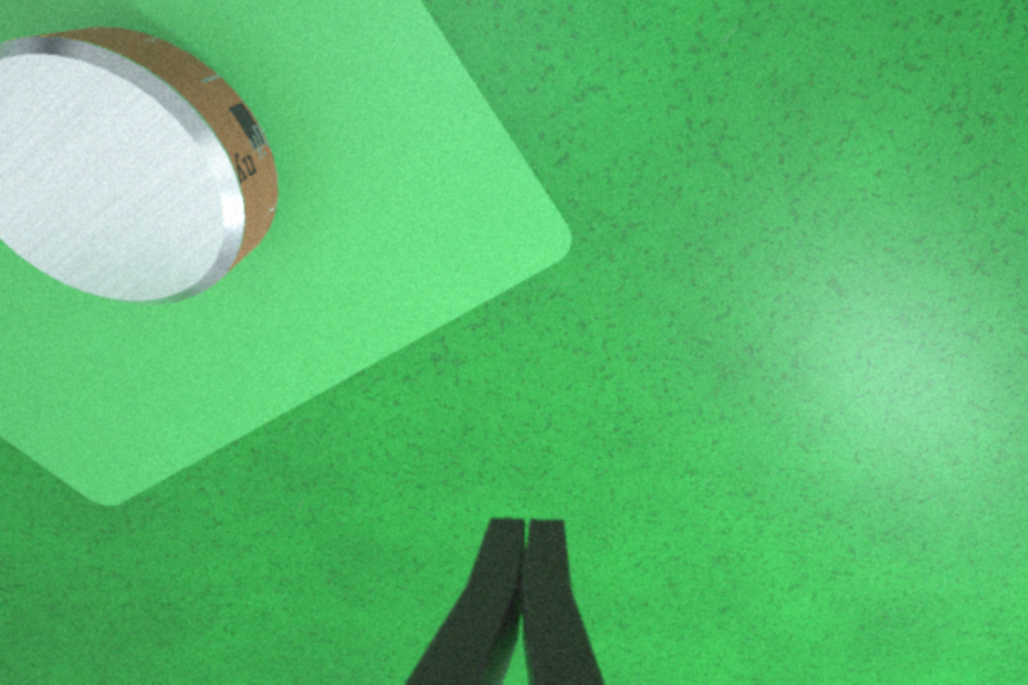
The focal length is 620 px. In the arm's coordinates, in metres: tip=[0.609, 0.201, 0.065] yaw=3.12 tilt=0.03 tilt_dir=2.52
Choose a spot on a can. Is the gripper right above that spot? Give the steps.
Can: at (112, 162)
Where the gripper would land: (552, 264)
Gap right in the picture ≈ -0.130 m
Gap up in the picture ≈ 0.047 m
Picture right, in the arm's axes = (cos(yaw), sin(yaw)) = (cos(3.12), sin(3.12)) = (-1.000, 0.022)
Picture up, in the arm's axes = (-sin(yaw), cos(yaw)) = (-0.022, -1.000)
Move = gap right × picture right + gap up × picture up = -0.130 × (-1.000, 0.022) + 0.047 × (-0.022, -1.000) = (0.129, -0.050) m
Goal = tip + move = (0.609, 0.201) + (0.129, -0.050) = (0.738, 0.151) m
Distance to move = √(0.129² + (-0.050)²) = 0.138 m
Lined up (within 0.02 m)? 0.138 ≥ 0.02, so no
